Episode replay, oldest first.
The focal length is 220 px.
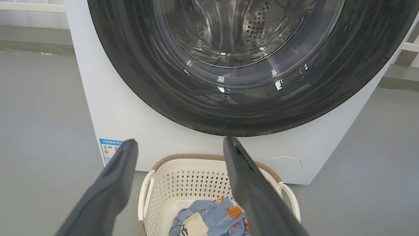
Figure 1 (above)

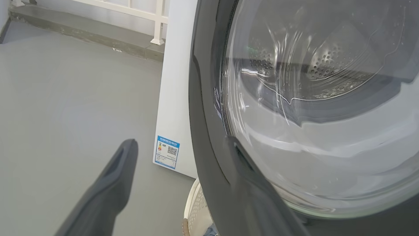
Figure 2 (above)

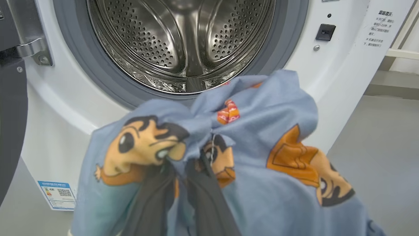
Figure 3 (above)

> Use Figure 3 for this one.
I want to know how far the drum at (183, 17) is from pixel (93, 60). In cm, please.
Around 31.7 centimeters.
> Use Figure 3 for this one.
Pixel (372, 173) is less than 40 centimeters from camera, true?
nope
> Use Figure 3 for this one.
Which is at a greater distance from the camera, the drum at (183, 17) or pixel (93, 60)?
The drum at (183, 17), it's more distant.
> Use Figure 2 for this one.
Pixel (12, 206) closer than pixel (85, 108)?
yep
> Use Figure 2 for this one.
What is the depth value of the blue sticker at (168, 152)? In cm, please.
It's about 57.6 centimeters away.
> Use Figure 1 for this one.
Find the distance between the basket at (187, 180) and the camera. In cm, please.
Approximately 52.3 centimeters.
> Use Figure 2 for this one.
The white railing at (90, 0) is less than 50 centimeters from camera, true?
nope
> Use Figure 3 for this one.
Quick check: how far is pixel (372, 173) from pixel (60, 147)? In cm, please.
That's roughly 83.8 centimeters.
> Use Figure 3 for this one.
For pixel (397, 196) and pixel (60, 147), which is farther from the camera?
Pixel (397, 196), by depth.
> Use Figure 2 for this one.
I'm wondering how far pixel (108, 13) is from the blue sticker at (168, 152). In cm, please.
Looks like 104.5 centimeters.
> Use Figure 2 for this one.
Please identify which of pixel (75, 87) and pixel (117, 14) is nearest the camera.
Looks like pixel (75, 87).
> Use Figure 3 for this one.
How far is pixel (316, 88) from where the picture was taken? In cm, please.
Looks like 33.4 centimeters.
